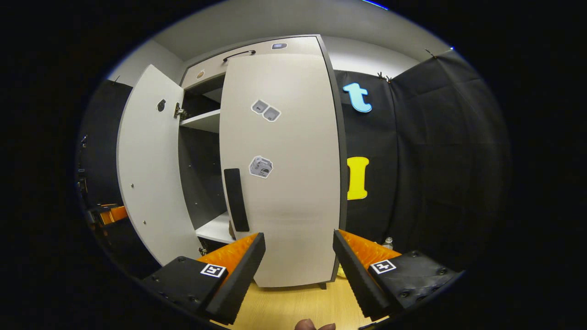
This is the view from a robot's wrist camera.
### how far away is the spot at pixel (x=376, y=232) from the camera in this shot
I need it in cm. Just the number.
96.8

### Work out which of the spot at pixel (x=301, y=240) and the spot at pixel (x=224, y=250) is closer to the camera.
spot at pixel (x=224, y=250)

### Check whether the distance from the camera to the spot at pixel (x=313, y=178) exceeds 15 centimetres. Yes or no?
Yes.

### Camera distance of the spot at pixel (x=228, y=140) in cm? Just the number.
30.6

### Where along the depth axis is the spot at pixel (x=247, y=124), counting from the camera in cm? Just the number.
30.5

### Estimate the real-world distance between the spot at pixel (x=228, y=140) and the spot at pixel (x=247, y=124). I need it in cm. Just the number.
6.0

